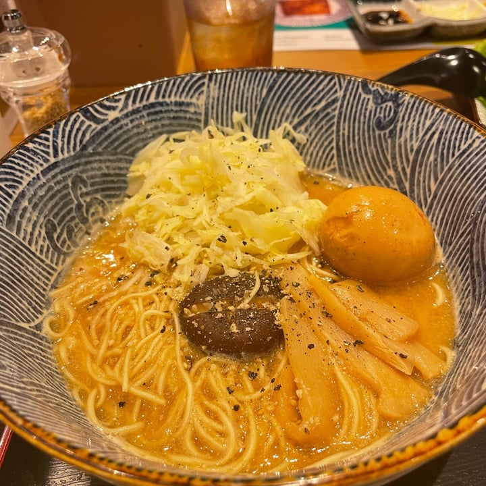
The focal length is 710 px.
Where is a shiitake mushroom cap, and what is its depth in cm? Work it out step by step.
Location: (233, 315)
Opposite edges: (180, 320), (276, 310)
Apparent size = √((276 − 180)² + (320 − 310)²) = 97 px
Physical size ≈ 3.9 cm
Distance from the camera = focal length × physical size / apparent size = 710 × 3.9 / 97 = 28.5 cm
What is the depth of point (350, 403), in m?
0.265
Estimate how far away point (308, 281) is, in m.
0.299
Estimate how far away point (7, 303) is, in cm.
27.5
